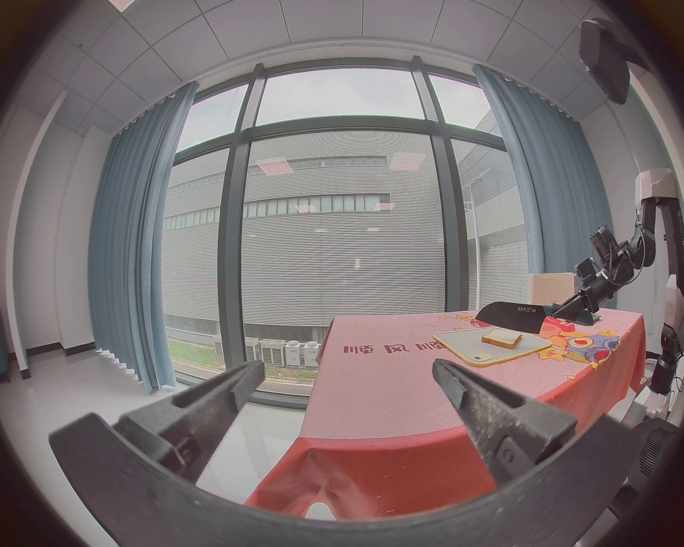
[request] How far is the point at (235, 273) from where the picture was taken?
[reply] By my estimate, the point at (235, 273) is 1123 mm from the camera.
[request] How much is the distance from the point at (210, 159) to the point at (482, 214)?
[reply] A straight line from the point at (210, 159) to the point at (482, 214) would be 2087 mm long.
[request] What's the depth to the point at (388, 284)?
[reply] The distance from the camera to the point at (388, 284) is 1159 mm.
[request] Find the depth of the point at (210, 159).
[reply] In this image, the depth of the point at (210, 159) is roughly 1150 mm.
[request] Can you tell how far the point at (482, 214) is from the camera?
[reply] The scene depth at the point at (482, 214) is 1103 mm.
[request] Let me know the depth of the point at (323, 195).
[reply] The distance between the lens and the point at (323, 195) is 1165 mm.
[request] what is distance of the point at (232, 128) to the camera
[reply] Measured from the camera, the point at (232, 128) is 1127 mm away.
